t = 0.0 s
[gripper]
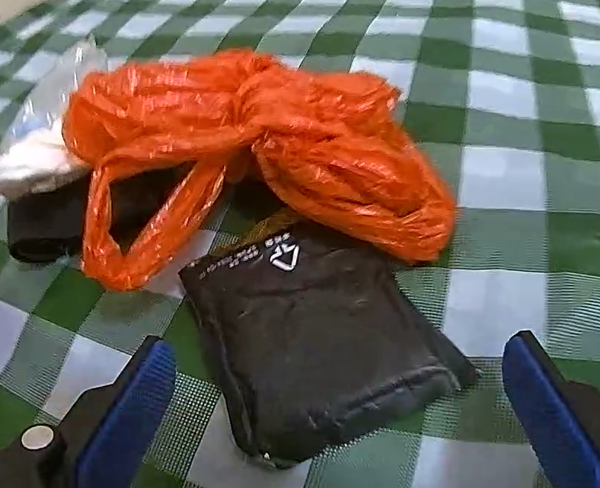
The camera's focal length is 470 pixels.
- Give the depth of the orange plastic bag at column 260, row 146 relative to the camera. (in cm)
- Roughly 14.9 cm.
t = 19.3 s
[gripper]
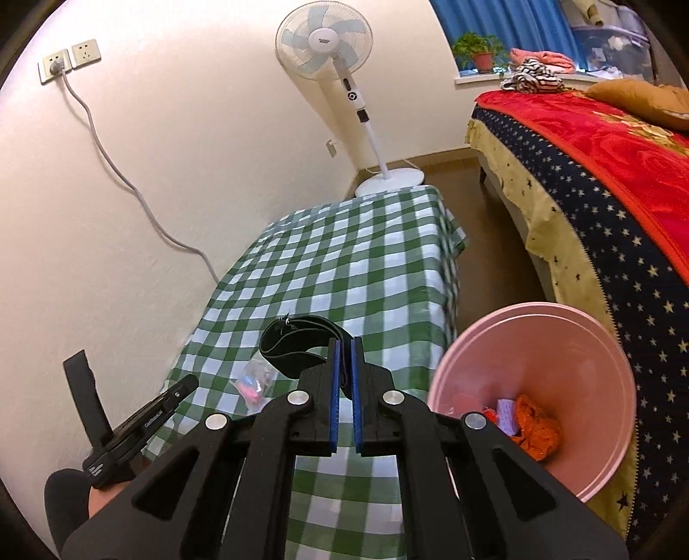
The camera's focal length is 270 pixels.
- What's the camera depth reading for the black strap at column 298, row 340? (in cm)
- Roughly 14.5 cm.
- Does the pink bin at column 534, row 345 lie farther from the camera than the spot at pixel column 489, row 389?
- Nope.
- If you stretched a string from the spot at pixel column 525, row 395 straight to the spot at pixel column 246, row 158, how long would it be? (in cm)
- Roughly 90.3 cm.
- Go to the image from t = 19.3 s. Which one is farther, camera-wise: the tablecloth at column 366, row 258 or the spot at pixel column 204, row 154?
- The spot at pixel column 204, row 154.
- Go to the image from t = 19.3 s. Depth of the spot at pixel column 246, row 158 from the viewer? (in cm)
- Roughly 70.0 cm.
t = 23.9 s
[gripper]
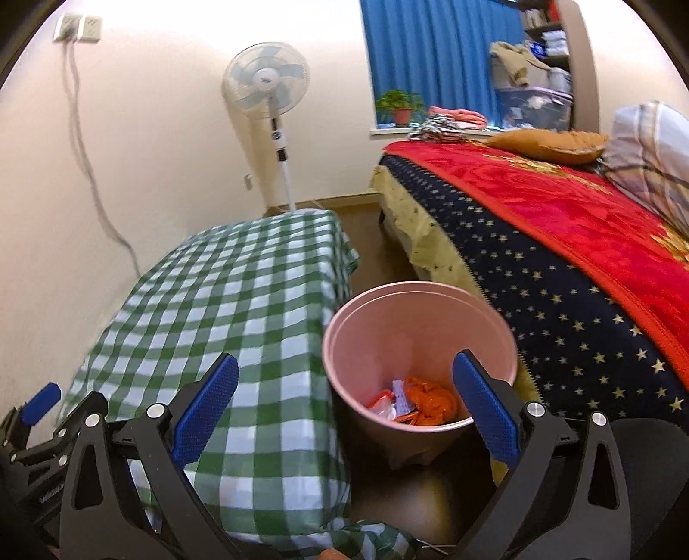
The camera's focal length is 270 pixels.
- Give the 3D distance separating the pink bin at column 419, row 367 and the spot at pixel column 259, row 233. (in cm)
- Roughly 49.6 cm.
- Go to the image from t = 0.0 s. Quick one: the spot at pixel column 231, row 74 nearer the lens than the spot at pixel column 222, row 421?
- Nope.
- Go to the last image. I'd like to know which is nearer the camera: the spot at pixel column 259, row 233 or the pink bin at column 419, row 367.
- The pink bin at column 419, row 367.
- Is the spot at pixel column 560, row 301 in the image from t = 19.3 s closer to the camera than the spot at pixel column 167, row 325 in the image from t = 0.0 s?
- Nope.
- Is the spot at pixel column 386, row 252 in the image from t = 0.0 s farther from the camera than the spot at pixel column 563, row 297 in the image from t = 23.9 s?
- Nope.
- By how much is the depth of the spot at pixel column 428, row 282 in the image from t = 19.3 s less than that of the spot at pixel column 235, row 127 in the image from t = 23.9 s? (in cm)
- 83.1 cm.
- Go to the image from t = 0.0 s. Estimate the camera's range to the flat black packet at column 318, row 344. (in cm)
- Roughly 13.7 cm.
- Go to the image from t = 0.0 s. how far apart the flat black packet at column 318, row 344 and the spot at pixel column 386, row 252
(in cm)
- Roughly 3.9 cm.
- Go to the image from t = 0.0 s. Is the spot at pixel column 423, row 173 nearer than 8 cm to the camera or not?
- Nope.
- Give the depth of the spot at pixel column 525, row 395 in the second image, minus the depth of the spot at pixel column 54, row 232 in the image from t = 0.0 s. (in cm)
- 18.1 cm.
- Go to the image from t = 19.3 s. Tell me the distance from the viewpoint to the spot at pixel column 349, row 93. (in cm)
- Roughly 105.8 cm.
